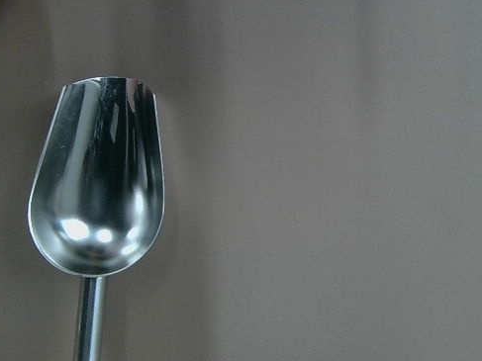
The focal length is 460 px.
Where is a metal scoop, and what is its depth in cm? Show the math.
Location: (96, 201)
Edge pixels: (29, 223), (144, 254)
Apparent size = √((144 - 29)² + (254 - 223)²) = 119 px
Actual size ≈ 8.5 cm
Depth = focal length × actual size / apparent size = 460 × 8.5 / 119 = 32.9 cm
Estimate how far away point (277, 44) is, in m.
0.355
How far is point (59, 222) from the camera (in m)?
0.331
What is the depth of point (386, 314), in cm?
37.1
